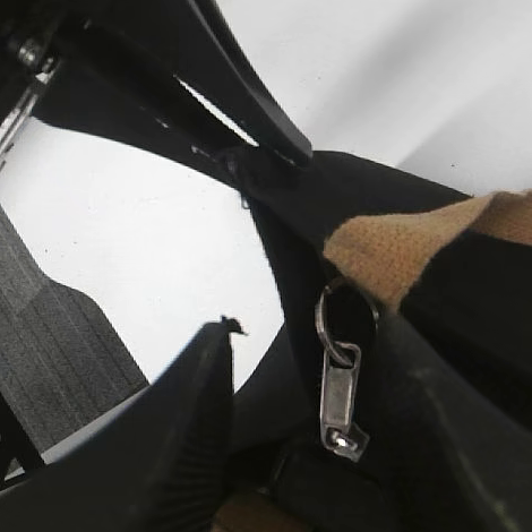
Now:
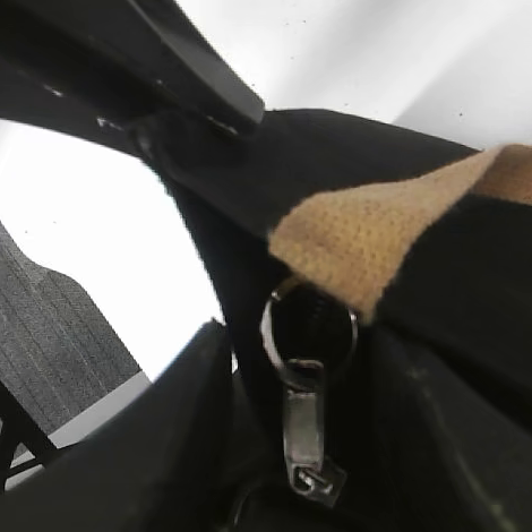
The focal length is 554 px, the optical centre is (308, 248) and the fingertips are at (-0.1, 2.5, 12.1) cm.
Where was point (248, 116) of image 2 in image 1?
[303, 152]
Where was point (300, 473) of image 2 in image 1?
[333, 432]
